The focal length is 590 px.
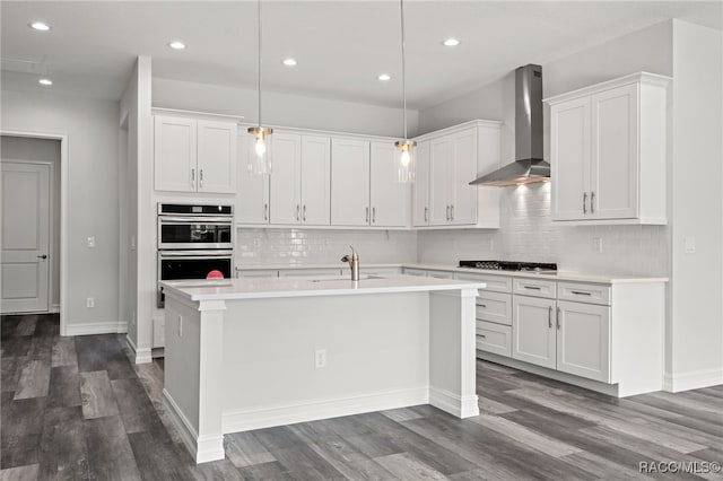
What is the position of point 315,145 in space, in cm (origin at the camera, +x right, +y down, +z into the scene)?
(-52, -109, 671)

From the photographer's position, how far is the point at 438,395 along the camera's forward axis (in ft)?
13.0

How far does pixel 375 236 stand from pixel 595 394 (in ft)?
12.0

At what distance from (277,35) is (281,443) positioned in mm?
3295

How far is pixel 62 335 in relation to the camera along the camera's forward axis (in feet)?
22.6

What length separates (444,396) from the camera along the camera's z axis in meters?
3.90

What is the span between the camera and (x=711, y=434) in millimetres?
3436

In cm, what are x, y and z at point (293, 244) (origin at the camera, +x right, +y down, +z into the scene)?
(-81, 5, 695)

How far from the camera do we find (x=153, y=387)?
4504mm

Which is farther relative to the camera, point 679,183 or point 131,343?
point 131,343

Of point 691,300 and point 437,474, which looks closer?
point 437,474

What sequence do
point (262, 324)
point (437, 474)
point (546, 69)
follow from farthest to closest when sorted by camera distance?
point (546, 69) → point (262, 324) → point (437, 474)

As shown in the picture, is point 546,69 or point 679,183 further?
point 546,69

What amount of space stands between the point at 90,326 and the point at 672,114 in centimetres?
652

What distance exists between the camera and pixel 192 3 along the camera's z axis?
4270 mm

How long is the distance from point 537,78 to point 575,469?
390cm

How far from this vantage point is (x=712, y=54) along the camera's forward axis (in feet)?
15.4

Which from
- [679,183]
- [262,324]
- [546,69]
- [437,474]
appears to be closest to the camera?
[437,474]

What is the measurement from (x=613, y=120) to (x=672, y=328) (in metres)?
1.64

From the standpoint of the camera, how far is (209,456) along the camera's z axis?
3.01 meters

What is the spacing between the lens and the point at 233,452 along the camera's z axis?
313cm

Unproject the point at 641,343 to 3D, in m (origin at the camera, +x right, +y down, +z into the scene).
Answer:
(2.08, 0.77, 4.38)

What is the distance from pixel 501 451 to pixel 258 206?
4.03m
